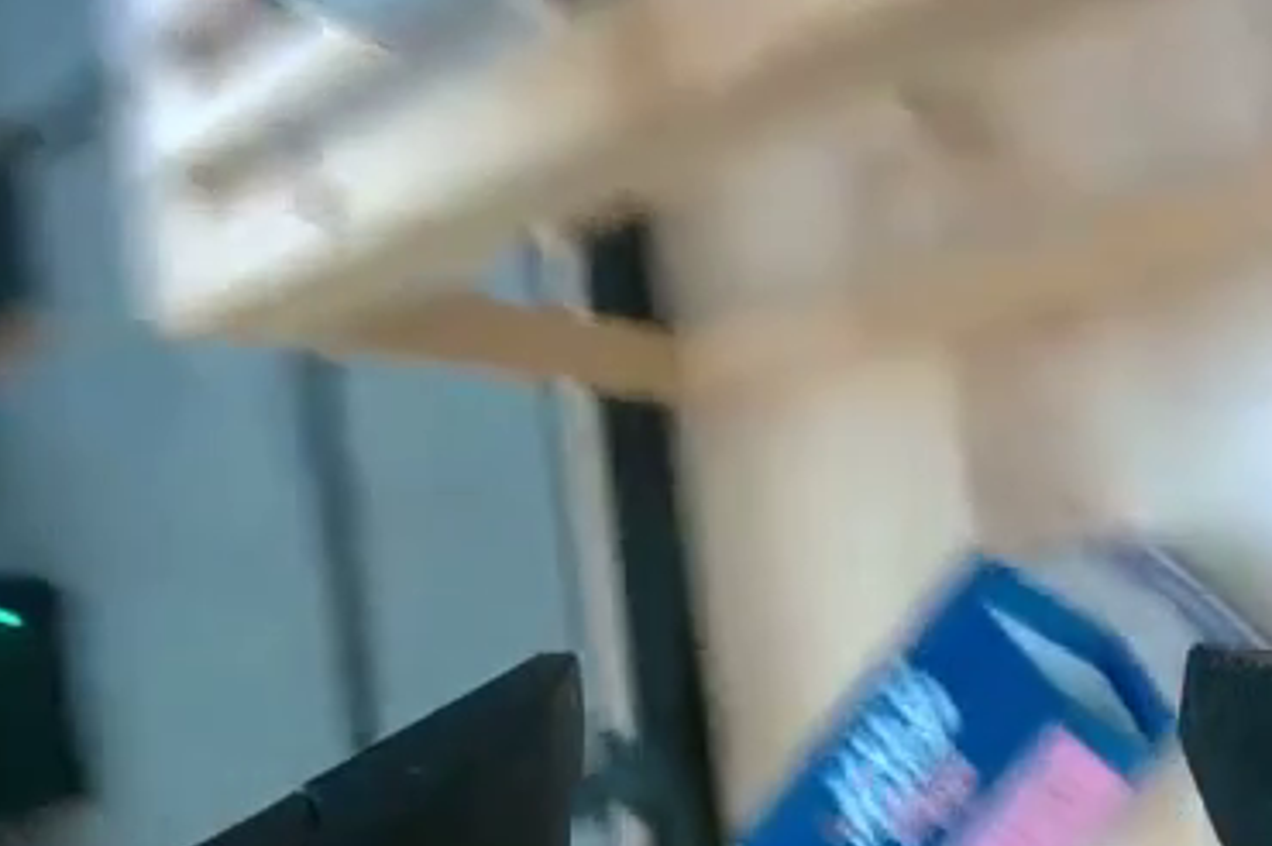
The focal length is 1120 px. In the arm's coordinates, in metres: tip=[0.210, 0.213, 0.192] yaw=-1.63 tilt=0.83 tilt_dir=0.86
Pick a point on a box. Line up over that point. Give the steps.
Box: pixel (936, 820)
Going straight down, the gripper lands at: (1148, 682)
Error right in the image ≈ -0.033 m
Error up in the image ≈ -0.021 m
Image right, in the arm's axes = (cos(yaw), sin(yaw)) = (cos(-1.63), sin(-1.63)) = (-0.059, -0.998)
Image up, in the arm's axes = (-sin(yaw), cos(yaw)) = (0.998, -0.059)
Move = error right × image right + error up × image up = -0.033 × (-0.059, -0.998) + (-0.021) × (0.998, -0.059) = (-0.019, 0.034) m
New position = tip + move = (0.210, 0.213) + (-0.019, 0.034) = (0.191, 0.247) m
Distance to move = √((-0.019)² + 0.034²) = 0.039 m
Already lined up (within 0.02 m)? 0.039 ≥ 0.02, so no
